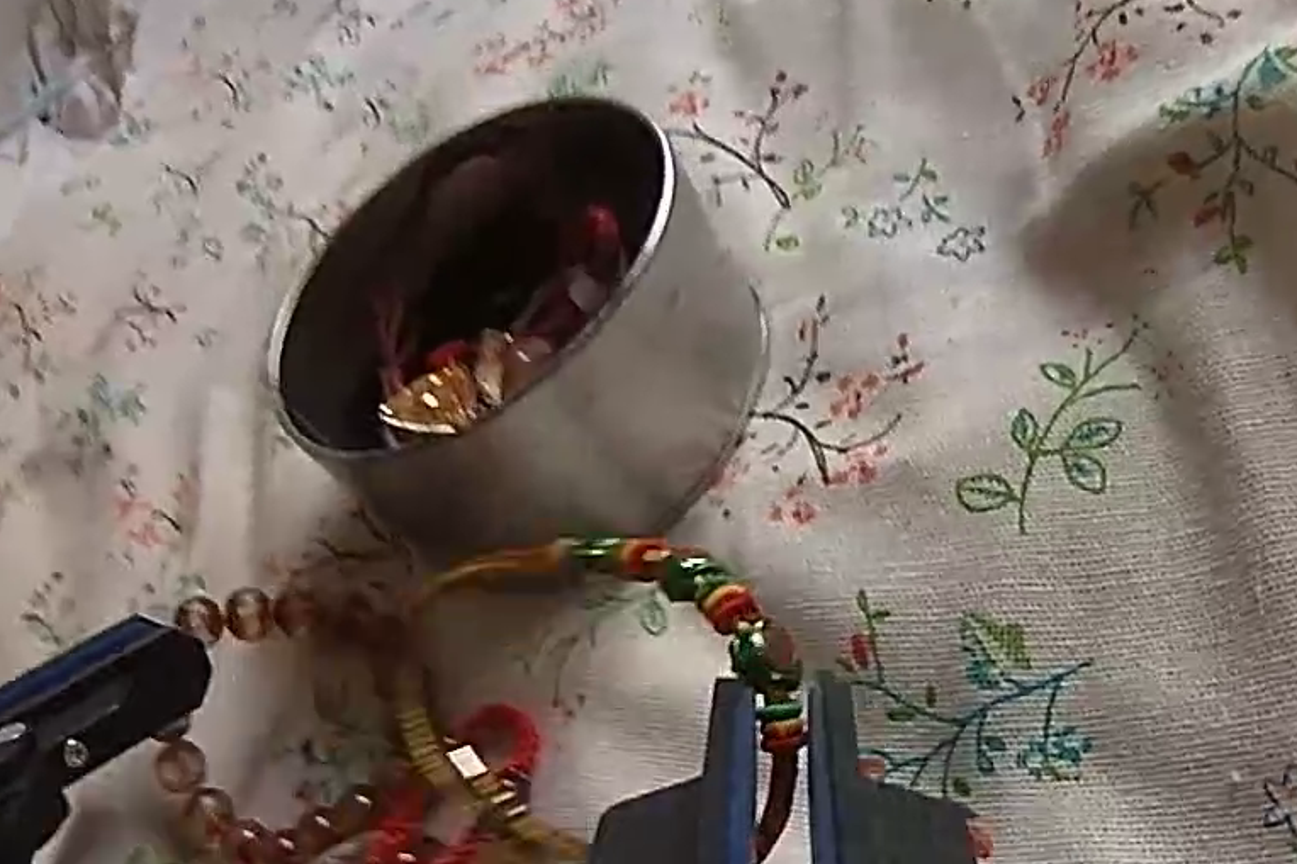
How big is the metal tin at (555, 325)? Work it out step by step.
True size ≈ 8.7 cm
Edges: (371, 510), (691, 190)
Size in the image = √((691 − 371)² + (510 − 190)²) = 453 px
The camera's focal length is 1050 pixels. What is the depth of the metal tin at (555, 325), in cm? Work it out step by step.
Depth = focal length × true size / size in the image = 1050 × 8.7 / 453 = 20.2 cm
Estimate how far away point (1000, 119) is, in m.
0.22
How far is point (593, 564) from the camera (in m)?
0.20
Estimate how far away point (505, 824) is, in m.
0.17
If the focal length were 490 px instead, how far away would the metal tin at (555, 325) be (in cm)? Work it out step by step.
Depth = focal length × true size / size in the image = 490 × 8.7 / 453 = 9.4 cm
